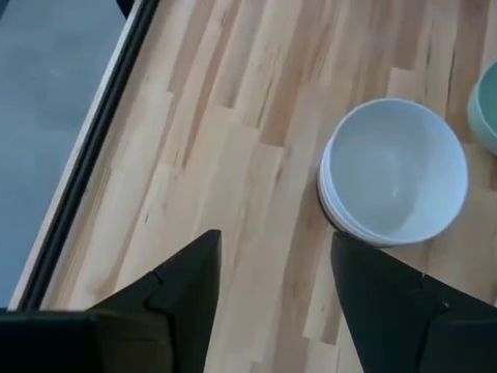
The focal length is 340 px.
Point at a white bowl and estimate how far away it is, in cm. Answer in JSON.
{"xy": [392, 165], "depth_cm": 41.6}
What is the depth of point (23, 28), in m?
1.783
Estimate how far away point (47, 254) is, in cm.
47.9
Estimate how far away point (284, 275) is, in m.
0.460
